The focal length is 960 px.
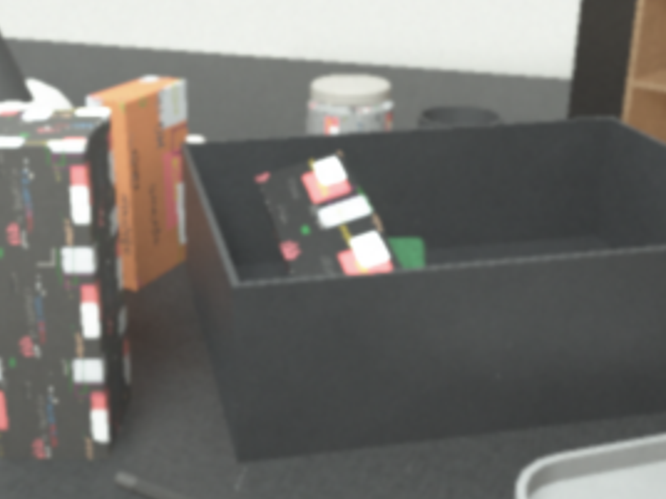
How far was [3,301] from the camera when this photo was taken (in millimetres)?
543

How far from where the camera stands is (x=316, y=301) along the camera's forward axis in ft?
1.830

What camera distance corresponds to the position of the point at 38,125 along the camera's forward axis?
1.778ft

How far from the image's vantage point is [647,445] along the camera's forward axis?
58.7 centimetres

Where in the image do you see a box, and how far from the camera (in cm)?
(50, 279), 53.8 cm

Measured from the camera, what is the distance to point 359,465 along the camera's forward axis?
1.932 feet

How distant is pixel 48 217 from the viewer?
0.524m

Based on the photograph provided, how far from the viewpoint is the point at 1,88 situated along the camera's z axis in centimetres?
61.7
